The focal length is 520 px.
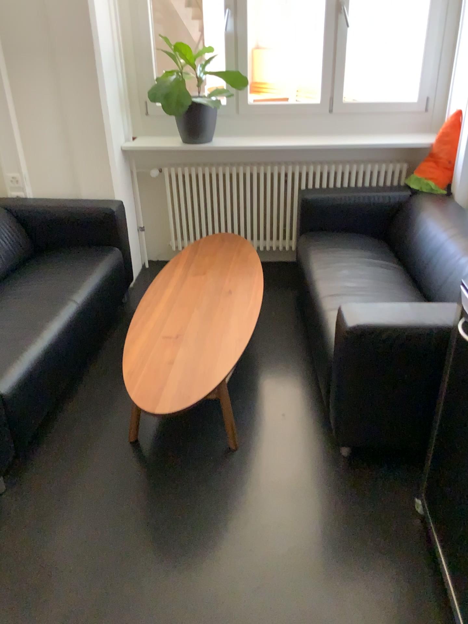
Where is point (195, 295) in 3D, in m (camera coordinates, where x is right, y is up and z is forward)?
(-0.19, 0.05, 2.53)

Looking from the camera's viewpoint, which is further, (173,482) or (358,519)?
(173,482)

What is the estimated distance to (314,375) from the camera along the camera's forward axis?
257 cm

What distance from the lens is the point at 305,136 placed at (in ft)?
11.3

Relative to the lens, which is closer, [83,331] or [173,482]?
[173,482]

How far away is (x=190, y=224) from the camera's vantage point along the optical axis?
3666 mm

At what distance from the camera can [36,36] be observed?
2.88m

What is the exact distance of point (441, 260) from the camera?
7.63 ft

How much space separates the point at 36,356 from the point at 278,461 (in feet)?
3.44

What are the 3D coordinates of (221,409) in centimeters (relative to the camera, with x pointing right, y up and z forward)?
(-5, -43, 214)

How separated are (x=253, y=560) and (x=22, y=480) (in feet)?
3.16

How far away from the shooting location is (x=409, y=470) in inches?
78.6

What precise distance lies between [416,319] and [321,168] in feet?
6.30

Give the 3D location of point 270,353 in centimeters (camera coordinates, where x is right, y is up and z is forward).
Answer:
(20, -26, 279)

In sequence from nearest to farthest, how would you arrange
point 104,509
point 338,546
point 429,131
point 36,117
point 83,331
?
1. point 338,546
2. point 104,509
3. point 83,331
4. point 36,117
5. point 429,131

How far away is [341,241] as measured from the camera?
308 centimetres

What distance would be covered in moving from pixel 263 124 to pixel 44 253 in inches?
65.2

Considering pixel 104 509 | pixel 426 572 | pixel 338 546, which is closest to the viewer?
pixel 426 572

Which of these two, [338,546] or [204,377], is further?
[204,377]

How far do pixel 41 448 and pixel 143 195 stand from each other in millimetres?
1959

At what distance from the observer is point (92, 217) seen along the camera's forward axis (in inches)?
119

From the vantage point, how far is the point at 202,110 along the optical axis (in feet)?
10.7

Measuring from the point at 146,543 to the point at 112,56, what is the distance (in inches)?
107
